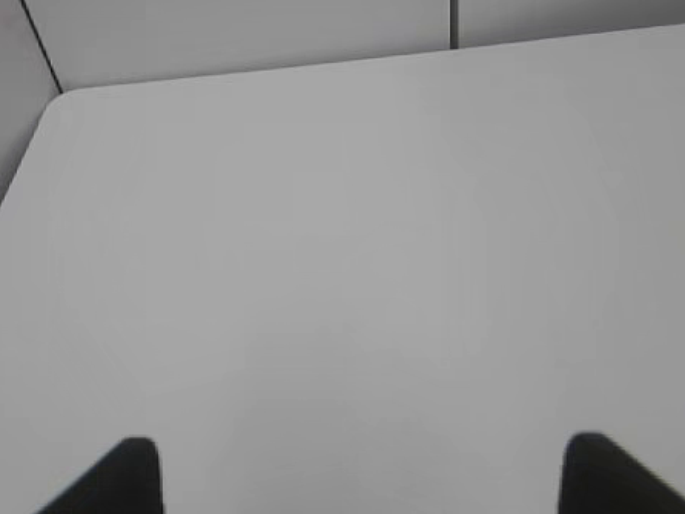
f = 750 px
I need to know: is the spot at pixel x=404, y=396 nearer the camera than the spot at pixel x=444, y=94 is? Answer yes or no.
Yes.
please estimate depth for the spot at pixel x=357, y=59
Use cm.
Approx. 74.5 centimeters.
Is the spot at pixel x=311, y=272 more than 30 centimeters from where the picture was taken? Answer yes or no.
Yes.
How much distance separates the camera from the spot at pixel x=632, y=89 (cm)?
Approx. 62.4 centimeters.
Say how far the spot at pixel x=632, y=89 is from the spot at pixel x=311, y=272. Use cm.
Approx. 32.1 centimeters.
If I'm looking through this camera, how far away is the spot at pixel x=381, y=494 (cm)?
Approx. 37.9 centimeters.
